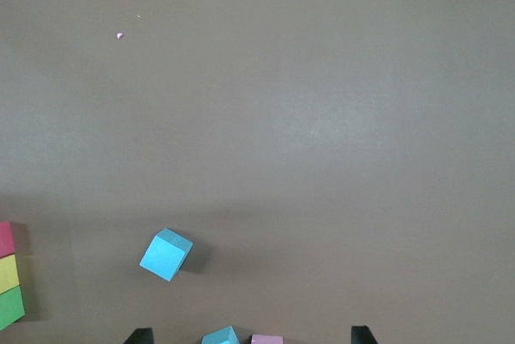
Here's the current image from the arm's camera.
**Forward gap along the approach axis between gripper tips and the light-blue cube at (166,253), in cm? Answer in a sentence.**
The fingertips would draw even with the light-blue cube at (166,253) after a forward move of 39.8 centimetres.

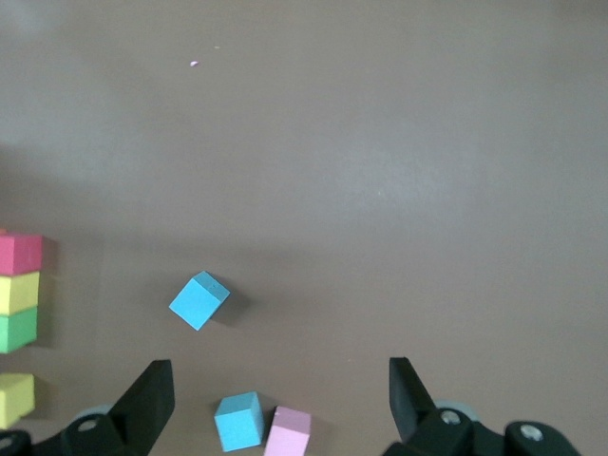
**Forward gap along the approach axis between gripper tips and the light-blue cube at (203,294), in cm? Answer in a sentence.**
The fingertips would draw even with the light-blue cube at (203,294) after a forward move of 39.1 centimetres.

